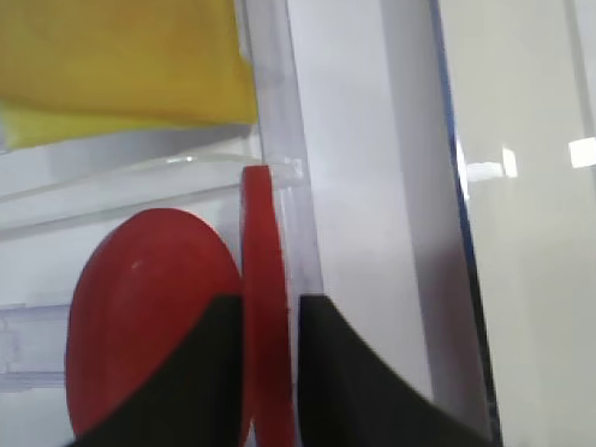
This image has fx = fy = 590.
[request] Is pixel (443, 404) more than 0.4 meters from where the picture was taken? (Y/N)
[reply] N
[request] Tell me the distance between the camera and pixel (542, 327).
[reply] 0.172 meters, roughly.
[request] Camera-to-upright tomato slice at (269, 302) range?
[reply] About 0.115 meters.
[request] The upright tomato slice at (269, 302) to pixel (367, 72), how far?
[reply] I get 0.107 meters.
